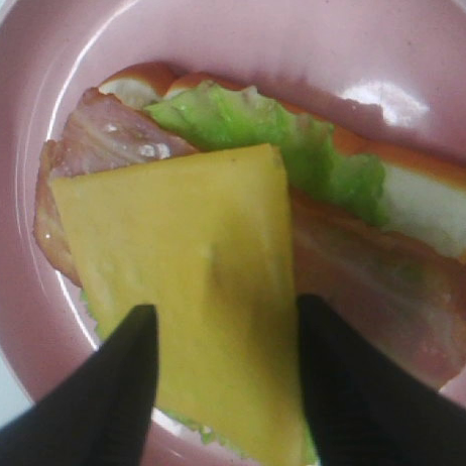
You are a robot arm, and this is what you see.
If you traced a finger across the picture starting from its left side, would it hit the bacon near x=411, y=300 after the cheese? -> yes
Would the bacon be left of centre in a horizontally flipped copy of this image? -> yes
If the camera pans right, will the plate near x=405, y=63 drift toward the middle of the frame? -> yes
